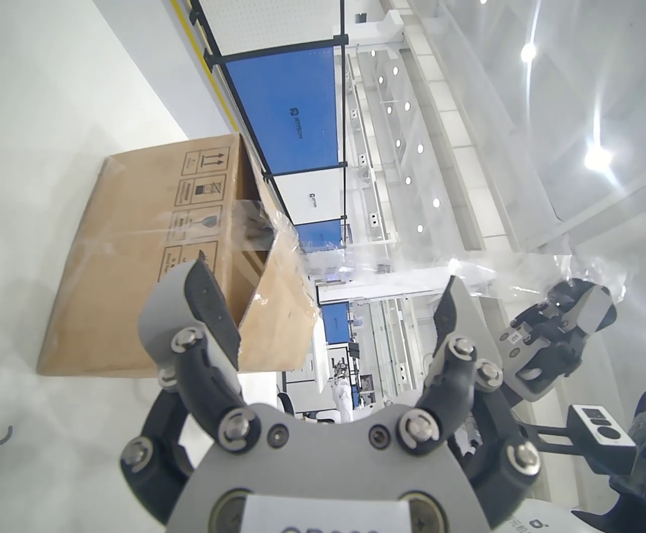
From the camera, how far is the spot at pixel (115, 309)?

18.7 cm.

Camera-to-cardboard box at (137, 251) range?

20.7 cm.

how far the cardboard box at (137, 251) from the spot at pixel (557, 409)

652.8 cm.

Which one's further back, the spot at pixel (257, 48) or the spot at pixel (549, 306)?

The spot at pixel (257, 48).

